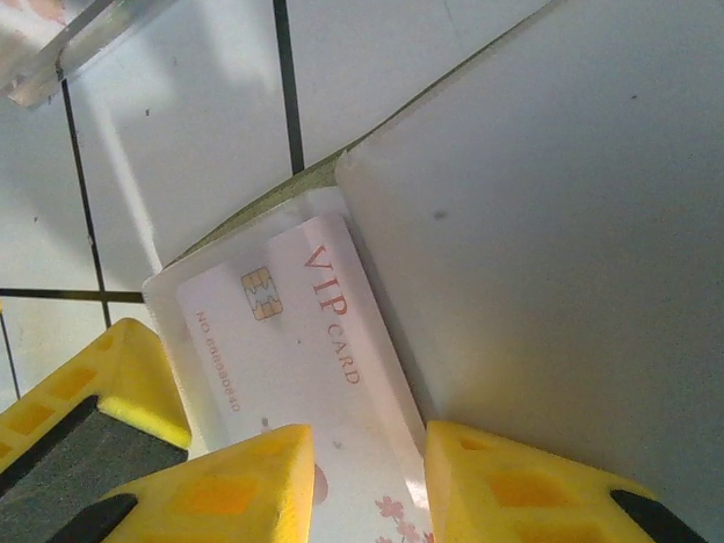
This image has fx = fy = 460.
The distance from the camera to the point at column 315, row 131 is 10 centimetres.
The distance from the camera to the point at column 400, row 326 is 10 centimetres.
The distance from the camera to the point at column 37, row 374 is 21 centimetres.
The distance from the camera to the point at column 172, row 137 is 13 centimetres.
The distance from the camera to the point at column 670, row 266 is 7 centimetres.
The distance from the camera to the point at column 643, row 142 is 7 centimetres.
